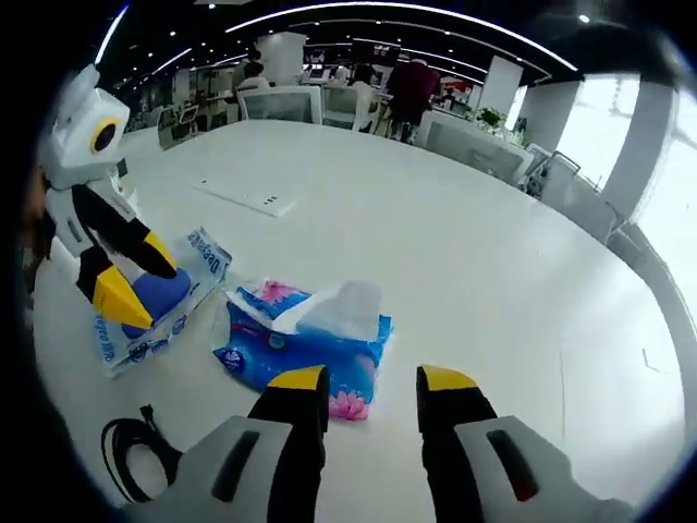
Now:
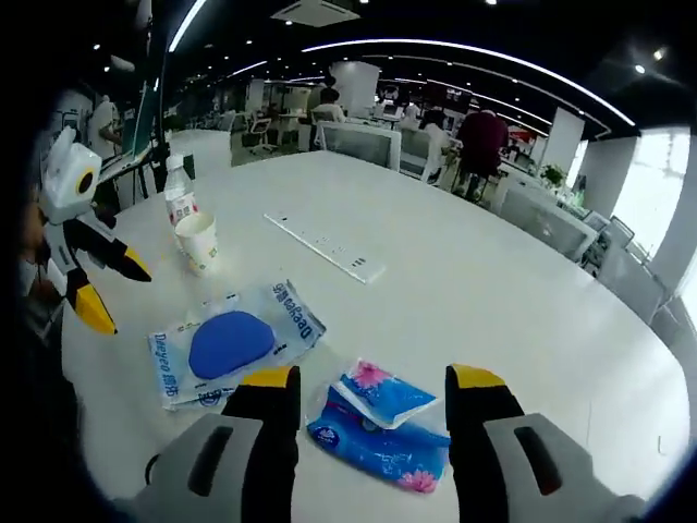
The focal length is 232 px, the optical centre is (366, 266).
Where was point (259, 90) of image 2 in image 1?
[185, 80]
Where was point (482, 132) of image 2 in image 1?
[412, 80]
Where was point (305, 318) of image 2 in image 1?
[213, 253]
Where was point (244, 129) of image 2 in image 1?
[173, 122]
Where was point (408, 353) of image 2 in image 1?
[323, 271]
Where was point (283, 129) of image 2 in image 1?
[212, 113]
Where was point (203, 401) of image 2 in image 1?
[133, 357]
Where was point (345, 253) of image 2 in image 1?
[258, 195]
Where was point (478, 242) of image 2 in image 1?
[402, 170]
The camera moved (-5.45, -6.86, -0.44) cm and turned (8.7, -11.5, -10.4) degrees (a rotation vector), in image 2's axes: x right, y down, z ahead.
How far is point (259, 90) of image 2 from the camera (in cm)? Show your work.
In image 1: (185, 80)
Lens distortion: too large to triangulate
Estimated depth ≈ 348.3 cm
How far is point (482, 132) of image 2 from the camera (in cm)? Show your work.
In image 1: (412, 80)
Lens distortion: too large to triangulate
Estimated depth ≈ 178.0 cm
